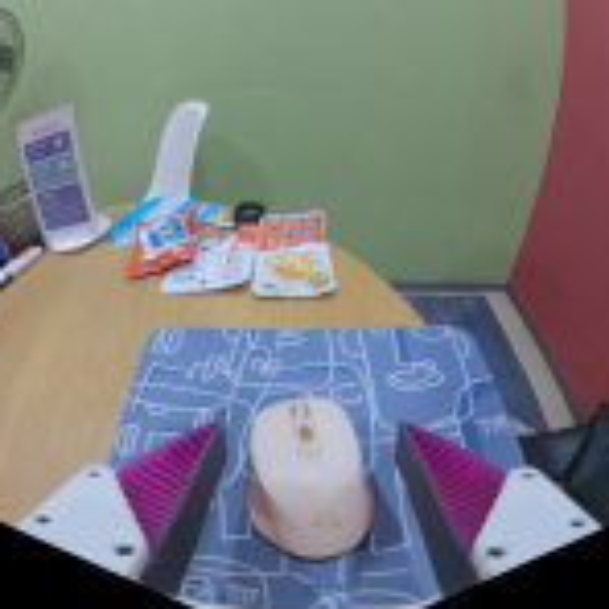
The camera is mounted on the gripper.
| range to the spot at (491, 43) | 84.5 cm. |
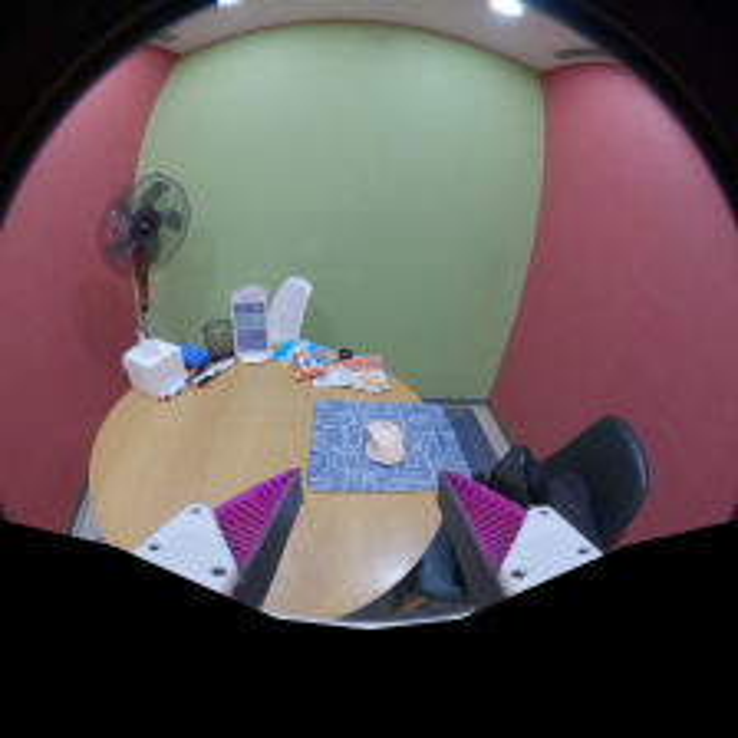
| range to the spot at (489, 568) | 6.8 cm. |
